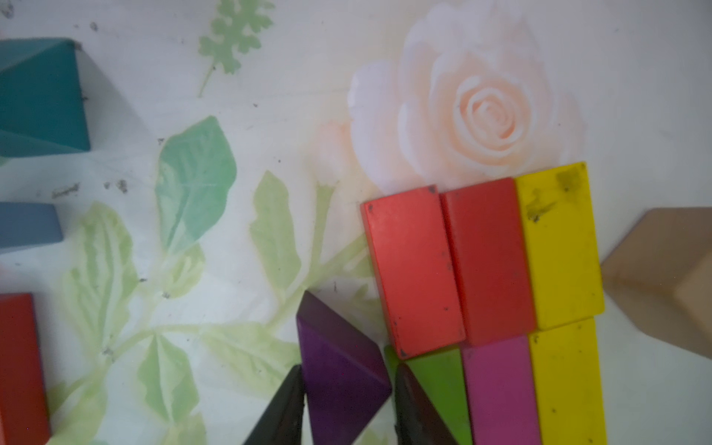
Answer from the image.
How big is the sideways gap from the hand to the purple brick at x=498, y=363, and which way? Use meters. Approximately 0.061 m to the right.
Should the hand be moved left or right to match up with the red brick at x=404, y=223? For the red brick at x=404, y=223, it's right.
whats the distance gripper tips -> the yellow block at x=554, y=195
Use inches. Looks like 4.1 in.
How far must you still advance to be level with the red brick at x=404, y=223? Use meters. 0.025 m in the pointing direction.
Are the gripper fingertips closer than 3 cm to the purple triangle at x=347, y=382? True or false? True
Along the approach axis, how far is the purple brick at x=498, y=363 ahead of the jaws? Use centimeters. Still 0.7 cm.
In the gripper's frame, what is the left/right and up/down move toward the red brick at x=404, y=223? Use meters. Go 0.020 m to the right and 0.048 m up.
